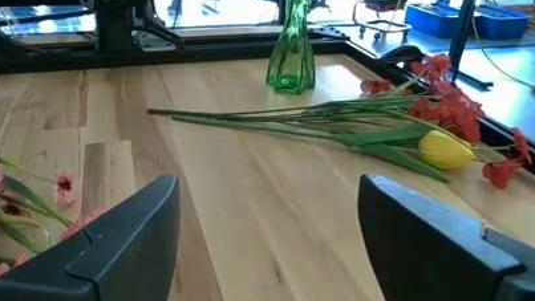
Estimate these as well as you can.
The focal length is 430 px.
### Pushing the yellow bloom at (x=446, y=153) leftward: does that bring it nearer the image centre?
yes

### Pushing it toward the image centre, which direction does the green leaf at (x=381, y=151) go: right or left?
left

